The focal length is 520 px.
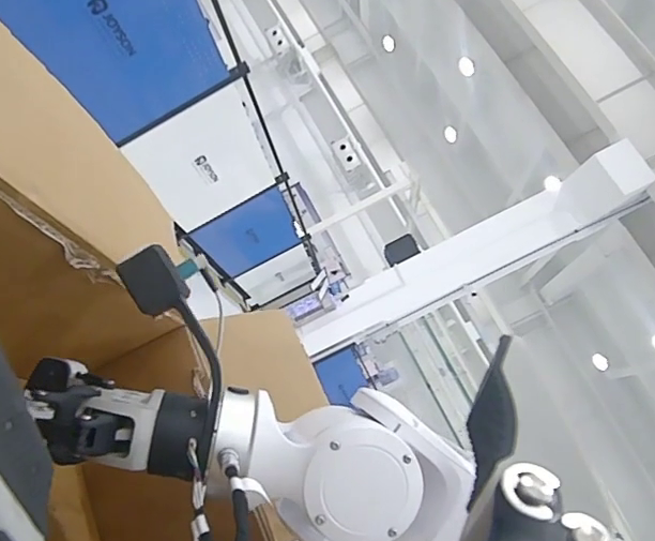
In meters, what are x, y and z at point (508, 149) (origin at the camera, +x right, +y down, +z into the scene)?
(2.010, -1.348, 6.234)

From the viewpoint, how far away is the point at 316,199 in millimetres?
7173

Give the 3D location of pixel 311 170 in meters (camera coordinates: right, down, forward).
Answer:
(-0.220, -1.365, 7.234)

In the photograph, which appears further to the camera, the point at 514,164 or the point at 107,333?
the point at 514,164

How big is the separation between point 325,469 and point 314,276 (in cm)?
591.5

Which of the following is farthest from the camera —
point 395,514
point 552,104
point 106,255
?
point 552,104

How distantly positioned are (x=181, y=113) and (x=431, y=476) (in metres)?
3.145

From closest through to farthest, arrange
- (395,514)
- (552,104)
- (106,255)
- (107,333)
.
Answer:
(395,514) < (106,255) < (107,333) < (552,104)

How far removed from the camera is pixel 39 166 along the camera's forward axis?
0.307 meters

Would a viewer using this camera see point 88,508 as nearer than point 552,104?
Yes

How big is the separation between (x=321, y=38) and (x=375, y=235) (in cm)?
313.1

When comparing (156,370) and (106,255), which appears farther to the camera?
(156,370)

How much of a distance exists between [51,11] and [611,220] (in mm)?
4944

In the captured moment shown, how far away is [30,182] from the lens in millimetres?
292

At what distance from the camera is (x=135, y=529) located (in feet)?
1.470

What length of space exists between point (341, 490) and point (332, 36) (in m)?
8.252

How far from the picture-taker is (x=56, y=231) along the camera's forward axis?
313 mm

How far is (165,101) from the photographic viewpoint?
2.984 meters

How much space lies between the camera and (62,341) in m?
0.425

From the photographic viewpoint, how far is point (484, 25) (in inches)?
237.46

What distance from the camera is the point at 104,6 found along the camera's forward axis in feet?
7.591

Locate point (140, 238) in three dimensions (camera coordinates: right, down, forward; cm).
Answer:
(-16.6, -3.0, 44.4)

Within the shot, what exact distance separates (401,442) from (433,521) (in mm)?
51
